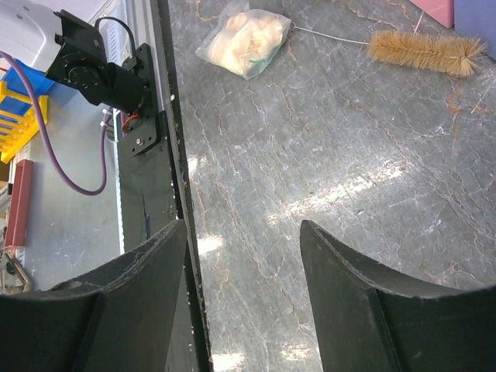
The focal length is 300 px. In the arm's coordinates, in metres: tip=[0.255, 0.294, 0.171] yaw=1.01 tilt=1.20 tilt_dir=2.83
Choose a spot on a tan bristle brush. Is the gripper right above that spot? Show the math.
Tan bristle brush: pixel (448, 54)
Where the gripper would land: (338, 246)
Error right in the image ≈ 0.108 m
Error up in the image ≈ 0.140 m
Image right, in the arm's axes = (cos(yaw), sin(yaw)) = (cos(1.01), sin(1.01)) = (0.532, 0.847)
Image up, in the arm's axes = (-sin(yaw), cos(yaw)) = (-0.847, 0.532)
Move = error right × image right + error up × image up = 0.108 × (0.532, 0.847) + 0.140 × (-0.847, 0.532) = (-0.061, 0.166) m
Target = tip + move = (0.255, 0.294) + (-0.061, 0.166) = (0.194, 0.460) m
Distance to move = √((-0.061)² + 0.166²) = 0.177 m
Lined up (within 0.02 m)? 0.177 ≥ 0.02, so no
